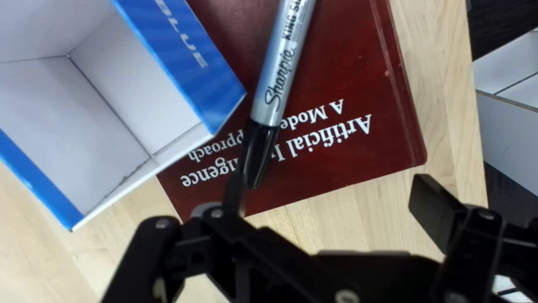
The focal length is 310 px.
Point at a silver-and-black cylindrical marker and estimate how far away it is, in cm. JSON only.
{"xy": [280, 75], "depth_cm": 18.5}
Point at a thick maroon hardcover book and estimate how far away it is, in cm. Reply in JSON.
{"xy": [350, 141], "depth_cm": 21.7}
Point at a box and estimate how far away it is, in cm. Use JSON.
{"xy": [122, 91], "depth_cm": 22.2}
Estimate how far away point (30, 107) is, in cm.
16.5
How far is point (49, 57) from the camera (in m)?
0.20
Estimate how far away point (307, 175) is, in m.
0.23
